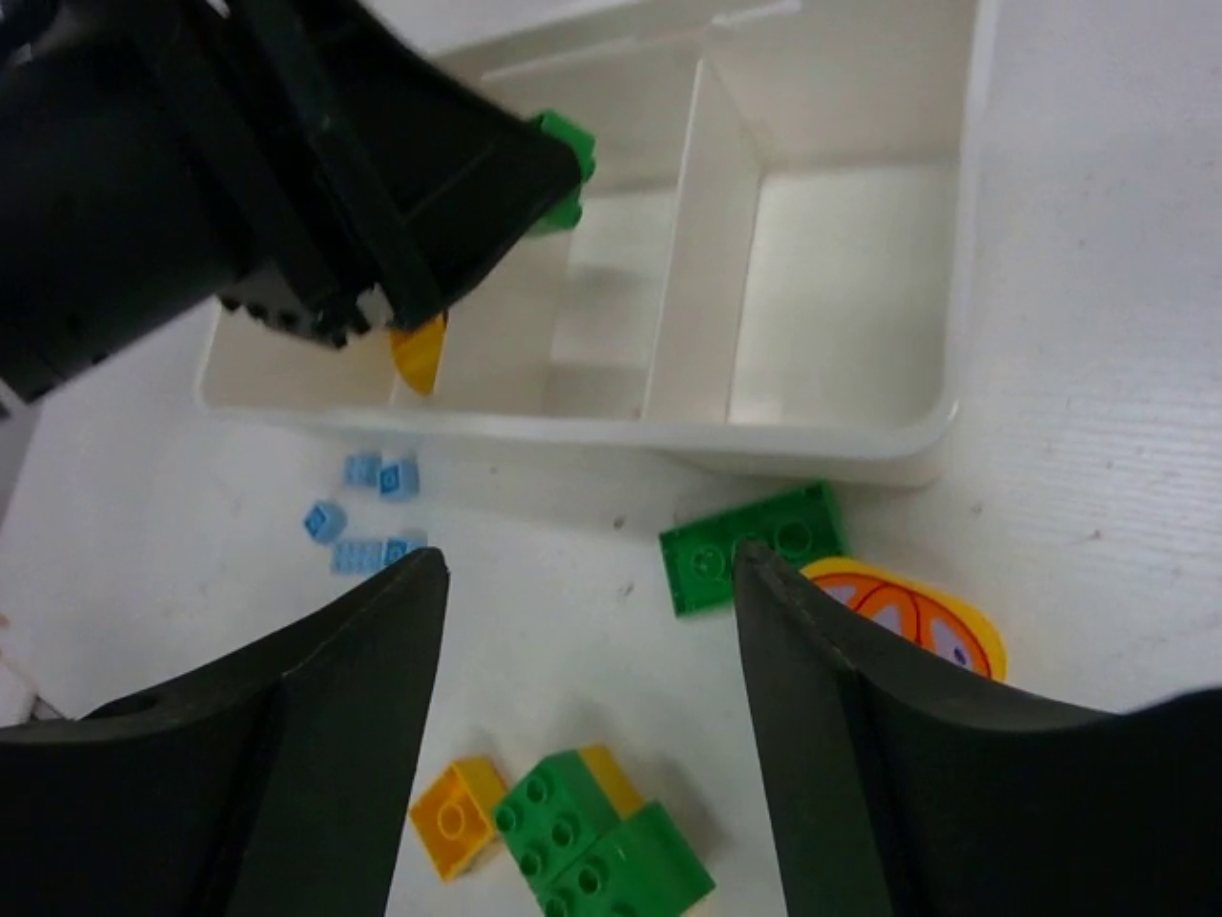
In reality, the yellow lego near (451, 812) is 4 centimetres wide.
